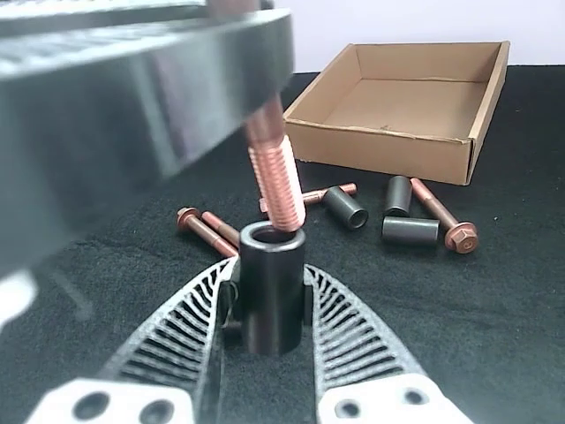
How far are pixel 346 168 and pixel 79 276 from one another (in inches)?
10.06

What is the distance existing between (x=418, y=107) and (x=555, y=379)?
272 millimetres

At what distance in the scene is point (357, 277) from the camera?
0.894ft

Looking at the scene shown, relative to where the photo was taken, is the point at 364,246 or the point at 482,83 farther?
the point at 482,83

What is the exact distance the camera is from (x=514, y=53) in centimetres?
40.2

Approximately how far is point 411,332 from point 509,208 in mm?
120

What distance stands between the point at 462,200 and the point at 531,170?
59mm

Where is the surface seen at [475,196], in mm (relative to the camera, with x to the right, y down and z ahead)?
(143, -7, 295)

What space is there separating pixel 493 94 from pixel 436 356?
9.00 inches

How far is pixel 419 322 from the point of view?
0.236 meters

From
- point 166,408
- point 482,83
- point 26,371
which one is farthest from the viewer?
point 482,83

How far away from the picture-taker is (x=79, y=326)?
12.03 inches

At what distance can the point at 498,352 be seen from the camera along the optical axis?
0.211 meters

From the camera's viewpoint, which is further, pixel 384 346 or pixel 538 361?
pixel 538 361

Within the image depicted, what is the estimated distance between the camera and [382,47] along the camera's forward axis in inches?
17.07

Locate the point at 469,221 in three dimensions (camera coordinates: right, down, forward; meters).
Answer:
(0.131, 0.011, 0.280)

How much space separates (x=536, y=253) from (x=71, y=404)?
0.862ft

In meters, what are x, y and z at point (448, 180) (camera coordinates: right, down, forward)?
(0.128, -0.019, 0.305)

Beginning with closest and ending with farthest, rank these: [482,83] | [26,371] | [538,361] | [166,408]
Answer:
[166,408], [538,361], [26,371], [482,83]

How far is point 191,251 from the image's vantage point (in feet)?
1.111

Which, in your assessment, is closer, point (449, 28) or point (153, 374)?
point (153, 374)

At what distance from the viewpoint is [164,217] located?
0.389m

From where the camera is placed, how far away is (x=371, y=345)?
0.092m
